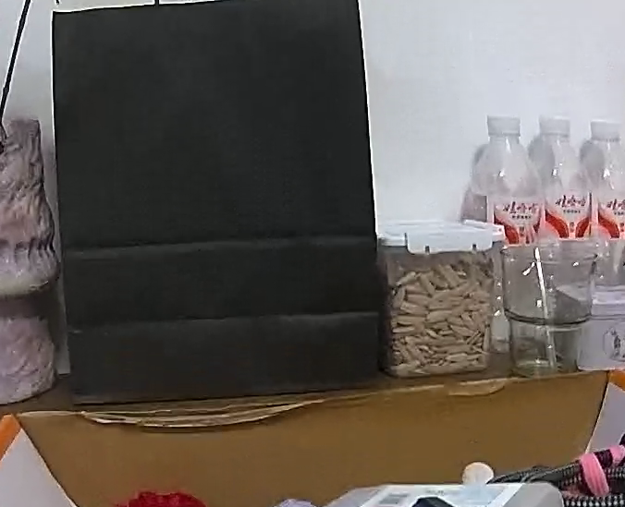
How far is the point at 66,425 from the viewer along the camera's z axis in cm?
32.4

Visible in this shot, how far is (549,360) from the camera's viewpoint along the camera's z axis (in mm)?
580

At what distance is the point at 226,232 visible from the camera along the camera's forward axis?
0.555 meters

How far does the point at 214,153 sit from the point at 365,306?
0.175 meters

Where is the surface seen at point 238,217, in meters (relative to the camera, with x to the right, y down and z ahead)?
(-0.059, -0.029, 0.555)

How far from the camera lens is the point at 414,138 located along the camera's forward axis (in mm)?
685

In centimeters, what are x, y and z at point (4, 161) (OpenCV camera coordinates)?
(-24.7, -8.0, 51.9)

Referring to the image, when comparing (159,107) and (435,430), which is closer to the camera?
(435,430)

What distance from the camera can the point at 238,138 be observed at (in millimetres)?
550

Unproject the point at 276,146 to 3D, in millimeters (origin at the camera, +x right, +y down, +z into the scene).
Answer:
(-27, -86, 553)

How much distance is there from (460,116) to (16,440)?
0.538 meters

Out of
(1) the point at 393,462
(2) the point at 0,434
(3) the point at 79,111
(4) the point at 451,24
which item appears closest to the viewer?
(2) the point at 0,434

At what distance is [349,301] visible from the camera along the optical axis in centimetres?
57.0

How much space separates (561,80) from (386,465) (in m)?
0.515

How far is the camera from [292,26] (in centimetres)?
54.3

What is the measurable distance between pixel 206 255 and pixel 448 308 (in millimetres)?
213

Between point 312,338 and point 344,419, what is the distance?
0.221 m

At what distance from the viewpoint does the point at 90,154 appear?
21.02 inches

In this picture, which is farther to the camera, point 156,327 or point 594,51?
point 594,51

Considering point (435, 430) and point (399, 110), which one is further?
point (399, 110)

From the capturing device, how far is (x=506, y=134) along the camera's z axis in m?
0.659

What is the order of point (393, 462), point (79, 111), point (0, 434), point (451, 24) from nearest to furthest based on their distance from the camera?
1. point (0, 434)
2. point (393, 462)
3. point (79, 111)
4. point (451, 24)

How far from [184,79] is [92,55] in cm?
7.8
